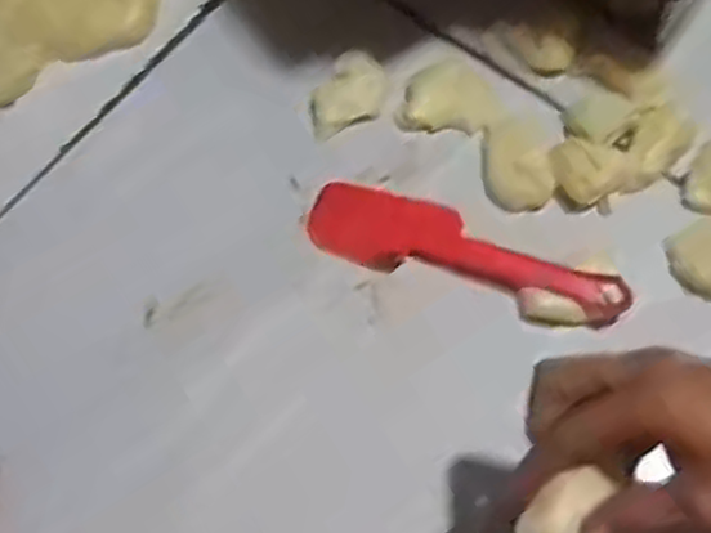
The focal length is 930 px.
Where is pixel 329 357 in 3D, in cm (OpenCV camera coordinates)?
(-2.6, 8.9, 90.5)

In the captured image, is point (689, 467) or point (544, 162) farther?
point (544, 162)

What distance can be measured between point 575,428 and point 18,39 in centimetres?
46.6

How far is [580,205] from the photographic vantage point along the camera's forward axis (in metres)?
0.565

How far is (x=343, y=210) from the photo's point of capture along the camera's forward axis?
583 mm

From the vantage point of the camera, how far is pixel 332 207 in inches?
22.97

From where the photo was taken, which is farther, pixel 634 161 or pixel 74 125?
pixel 74 125

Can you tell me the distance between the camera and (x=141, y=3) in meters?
0.647

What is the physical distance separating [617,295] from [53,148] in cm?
37.4

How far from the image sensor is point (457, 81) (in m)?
0.622

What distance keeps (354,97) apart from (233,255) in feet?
1.088

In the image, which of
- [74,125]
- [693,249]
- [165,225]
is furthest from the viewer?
[165,225]

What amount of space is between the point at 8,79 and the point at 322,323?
0.394 metres

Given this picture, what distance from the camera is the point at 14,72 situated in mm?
627

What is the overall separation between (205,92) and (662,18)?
459mm

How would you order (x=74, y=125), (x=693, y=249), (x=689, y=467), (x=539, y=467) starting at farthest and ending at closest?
(x=74, y=125)
(x=693, y=249)
(x=539, y=467)
(x=689, y=467)

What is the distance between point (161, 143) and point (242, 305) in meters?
0.173

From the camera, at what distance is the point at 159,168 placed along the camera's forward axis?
88.0cm

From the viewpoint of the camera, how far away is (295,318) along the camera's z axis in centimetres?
90.7

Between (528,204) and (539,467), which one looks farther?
(528,204)

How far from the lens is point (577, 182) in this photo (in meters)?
0.562

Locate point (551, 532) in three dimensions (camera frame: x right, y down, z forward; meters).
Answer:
(0.082, 0.112, 0.387)

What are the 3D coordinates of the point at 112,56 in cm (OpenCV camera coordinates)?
(-16.6, -14.4, 63.7)
